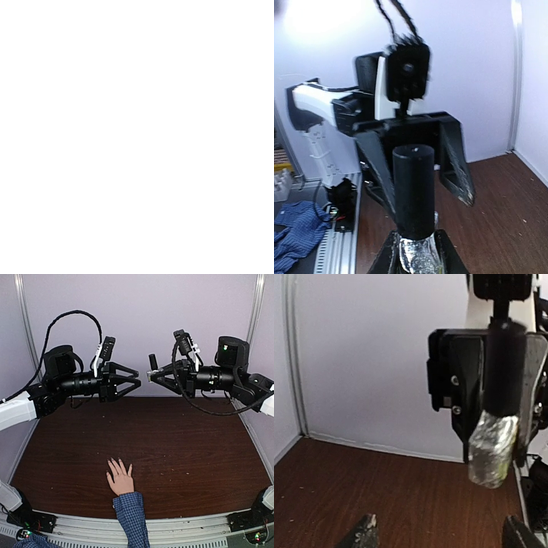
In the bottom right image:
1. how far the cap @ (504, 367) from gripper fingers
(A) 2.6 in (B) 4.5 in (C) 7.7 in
(A) 2.6 in
